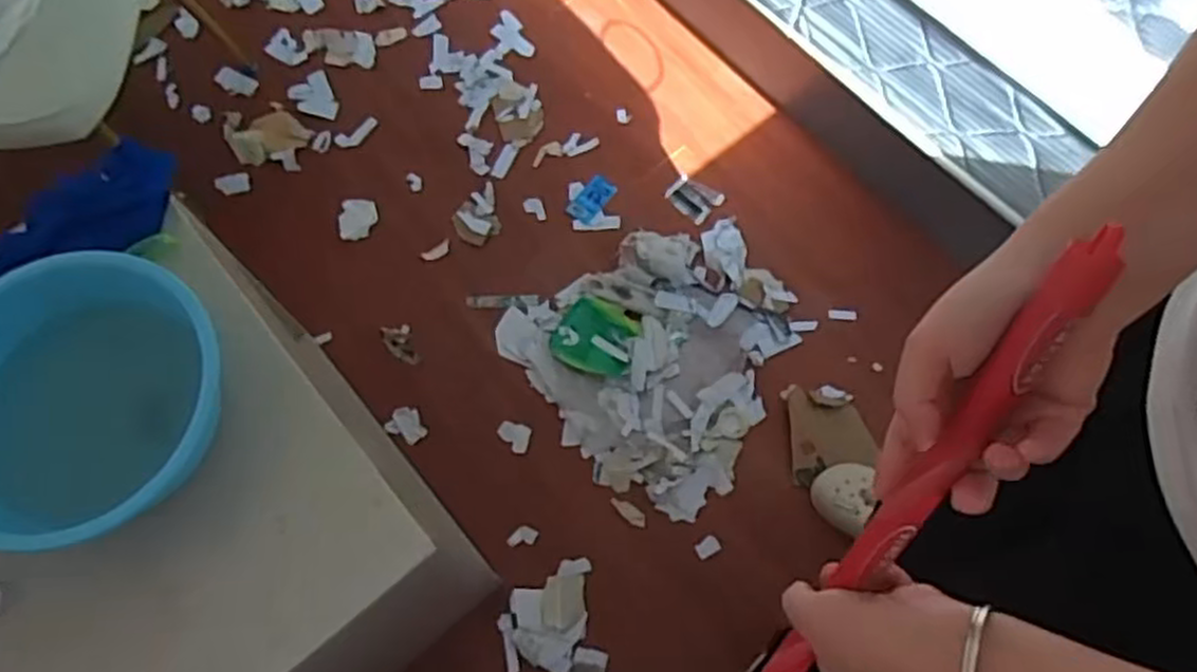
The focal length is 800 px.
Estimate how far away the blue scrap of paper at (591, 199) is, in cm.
144.0
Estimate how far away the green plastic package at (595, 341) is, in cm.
133.0
